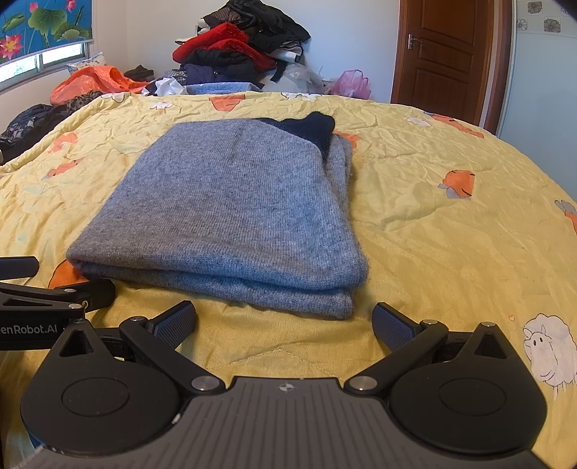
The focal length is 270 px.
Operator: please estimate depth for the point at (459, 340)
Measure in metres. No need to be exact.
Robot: approximately 0.08 m
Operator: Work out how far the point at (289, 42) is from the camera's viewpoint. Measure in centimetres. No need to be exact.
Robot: approximately 162 cm
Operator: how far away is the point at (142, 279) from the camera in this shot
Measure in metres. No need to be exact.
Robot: approximately 0.15 m
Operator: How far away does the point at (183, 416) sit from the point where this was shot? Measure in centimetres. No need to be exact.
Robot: approximately 4 cm
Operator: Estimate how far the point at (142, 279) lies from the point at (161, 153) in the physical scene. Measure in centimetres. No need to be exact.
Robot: approximately 13 cm
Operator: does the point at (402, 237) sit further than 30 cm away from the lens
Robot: no
